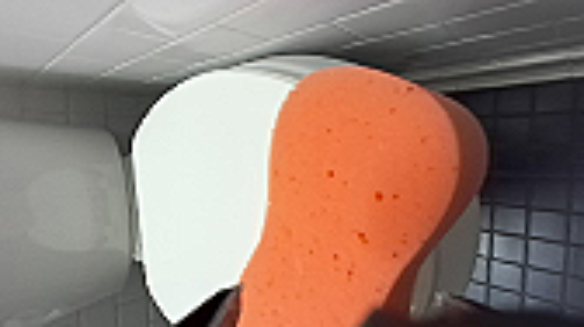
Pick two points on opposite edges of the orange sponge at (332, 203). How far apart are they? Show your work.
Actual span ≈ 10.2 cm
Endpoints: (269, 189), (445, 228)
Span in pixels = √((445 - 269)² + (228 - 189)²) = 180 px
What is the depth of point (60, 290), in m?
0.504
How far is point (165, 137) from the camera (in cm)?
43.0
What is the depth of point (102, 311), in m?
0.735
